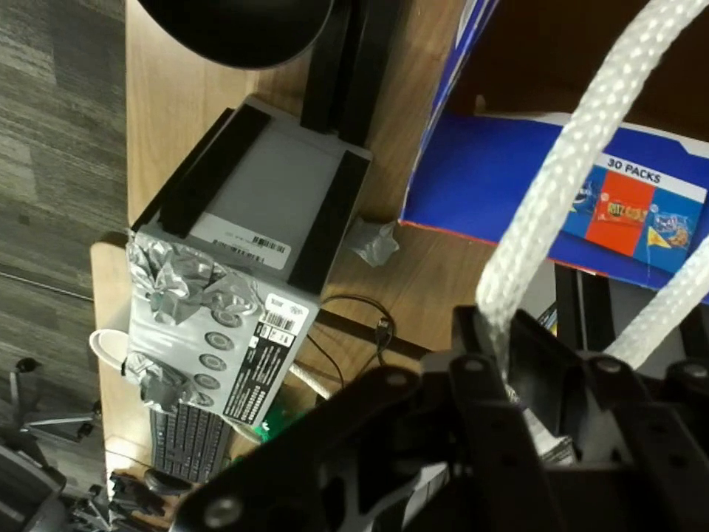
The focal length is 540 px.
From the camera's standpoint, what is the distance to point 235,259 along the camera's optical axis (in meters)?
0.403

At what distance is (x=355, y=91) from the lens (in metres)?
0.490

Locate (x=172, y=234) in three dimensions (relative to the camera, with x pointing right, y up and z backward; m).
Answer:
(-0.129, 0.022, -0.398)

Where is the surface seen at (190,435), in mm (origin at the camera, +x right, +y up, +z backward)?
(-324, -338, -1107)

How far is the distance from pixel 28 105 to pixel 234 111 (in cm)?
138.1

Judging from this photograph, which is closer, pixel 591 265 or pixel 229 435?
pixel 591 265

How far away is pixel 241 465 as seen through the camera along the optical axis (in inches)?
3.72

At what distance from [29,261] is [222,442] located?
4.816 ft

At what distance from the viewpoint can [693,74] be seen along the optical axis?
1.333ft

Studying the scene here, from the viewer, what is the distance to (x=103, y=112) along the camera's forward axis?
1548 millimetres

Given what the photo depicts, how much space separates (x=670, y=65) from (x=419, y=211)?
0.896 feet

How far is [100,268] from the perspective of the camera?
78.8cm

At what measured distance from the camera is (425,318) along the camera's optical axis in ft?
2.331

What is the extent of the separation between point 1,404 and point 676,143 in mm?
3439

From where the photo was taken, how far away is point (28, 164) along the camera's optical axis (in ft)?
5.800

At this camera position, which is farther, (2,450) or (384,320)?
(2,450)

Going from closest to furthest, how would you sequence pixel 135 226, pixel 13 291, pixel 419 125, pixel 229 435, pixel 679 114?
pixel 135 226 → pixel 679 114 → pixel 419 125 → pixel 229 435 → pixel 13 291

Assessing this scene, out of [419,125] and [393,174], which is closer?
[419,125]

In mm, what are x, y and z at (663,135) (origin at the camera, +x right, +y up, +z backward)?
(173, 73, -290)

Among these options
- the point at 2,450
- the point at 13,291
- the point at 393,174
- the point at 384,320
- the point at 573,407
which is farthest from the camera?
the point at 2,450

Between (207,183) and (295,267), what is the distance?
0.100m

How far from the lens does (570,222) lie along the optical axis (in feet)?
0.923

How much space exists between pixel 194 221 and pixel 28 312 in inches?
94.04
